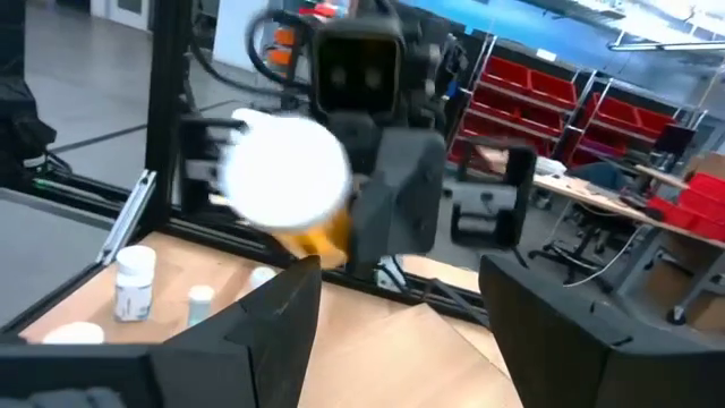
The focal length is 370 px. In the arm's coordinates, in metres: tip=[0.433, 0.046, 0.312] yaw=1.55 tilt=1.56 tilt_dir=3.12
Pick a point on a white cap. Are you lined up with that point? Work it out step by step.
White cap: at (82, 332)
Where the gripper would land if lowered vertically: below the image
Gap right in the image ≈ -0.217 m
Gap up in the image ≈ 0.176 m
Image right, in the arm's axes = (cos(yaw), sin(yaw)) = (cos(1.55), sin(1.55)) = (0.021, 1.000)
Image up, in the arm's axes = (-sin(yaw), cos(yaw)) = (-1.000, 0.021)
Move = gap right * image right + gap up * image up = -0.217 * (0.021, 1.000) + 0.176 * (-1.000, 0.021) = (-0.181, -0.213) m
Goal = tip + move = (0.433, 0.046) + (-0.181, -0.213) = (0.252, -0.167) m
Distance to move = sqrt((-0.181)^2 + (-0.213)^2) = 0.280 m
Lined up (within 0.02 m)? 0.280 >= 0.02, so no
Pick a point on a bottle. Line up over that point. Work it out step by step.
Bottle: at (134, 258)
Where the gripper would land if lowered vertically: below the image
Gap right in the image ≈ -0.226 m
Gap up in the image ≈ 0.273 m
Image right, in the arm's axes = (cos(yaw), sin(yaw)) = (cos(1.55), sin(1.55)) = (0.021, 1.000)
Image up, in the arm's axes = (-sin(yaw), cos(yaw)) = (-1.000, 0.021)
Move = gap right * image right + gap up * image up = -0.226 * (0.021, 1.000) + 0.273 * (-1.000, 0.021) = (-0.278, -0.220) m
Goal = tip + move = (0.433, 0.046) + (-0.278, -0.220) = (0.155, -0.174) m
Distance to move = sqrt((-0.278)^2 + (-0.220)^2) = 0.355 m
Lined up before moving (within 0.02 m)? 0.355 >= 0.02, so no
